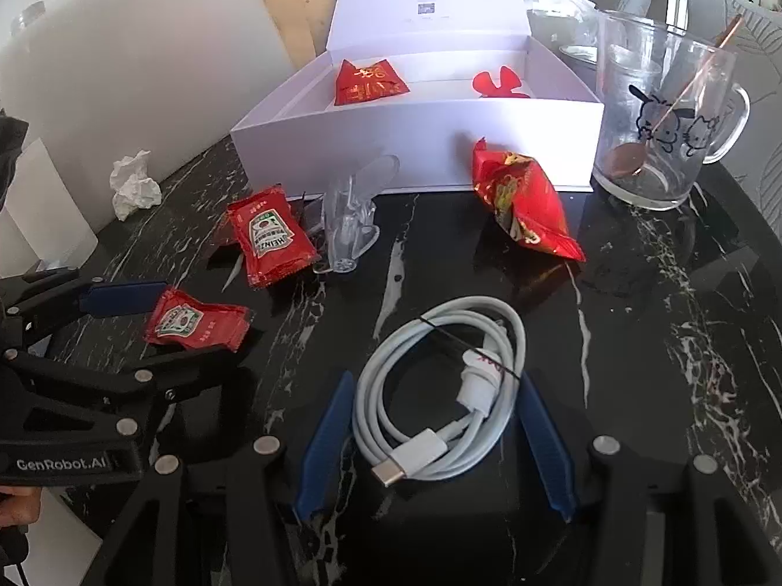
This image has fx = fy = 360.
### If I want a cropped picture showing the copper spoon seen at 626,159 without the red pouch seen at 279,249, should I cut from the right or left side?
left

### Listing them left to right as the camera sees them, which should I name first, the copper spoon seen at 626,159 or the red pouch seen at 279,249?
the red pouch

### Sliding a ruler held flat across the picture from its top edge downward, which of the copper spoon seen at 626,159 or the red pouch seen at 279,249 does the ruler reach first?
the copper spoon

### If the photo is rotated 90 degrees clockwise, which ends up farther right: the copper spoon seen at 626,159 or the red pouch seen at 279,249?
the copper spoon

